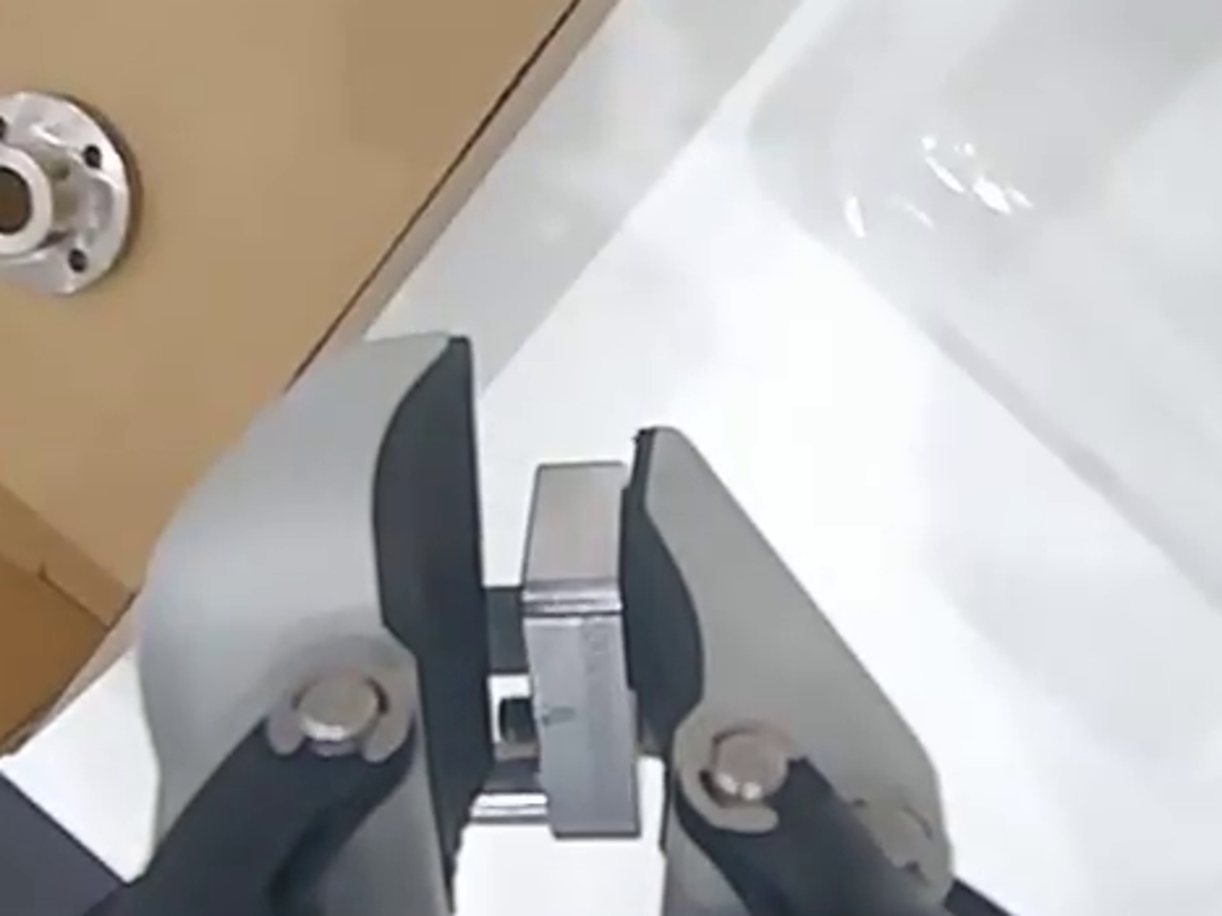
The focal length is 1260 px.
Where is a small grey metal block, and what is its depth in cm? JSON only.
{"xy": [579, 650], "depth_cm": 11.9}
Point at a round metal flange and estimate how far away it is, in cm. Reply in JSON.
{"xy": [37, 189], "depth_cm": 34.9}
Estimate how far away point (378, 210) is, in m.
0.335
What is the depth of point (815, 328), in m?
0.323
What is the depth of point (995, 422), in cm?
32.1
